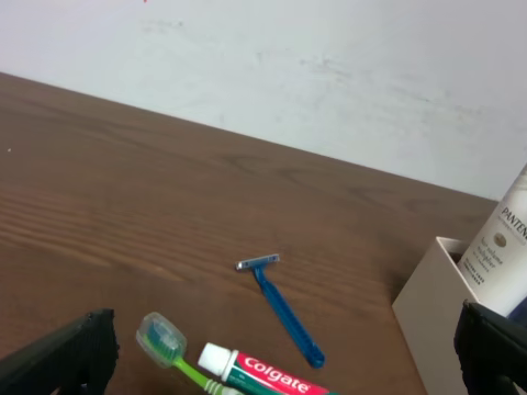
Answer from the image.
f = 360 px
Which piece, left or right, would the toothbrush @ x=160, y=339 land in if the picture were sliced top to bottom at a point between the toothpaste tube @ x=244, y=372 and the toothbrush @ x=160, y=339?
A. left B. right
A
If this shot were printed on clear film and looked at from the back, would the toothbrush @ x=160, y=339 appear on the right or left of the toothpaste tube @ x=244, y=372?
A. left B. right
B
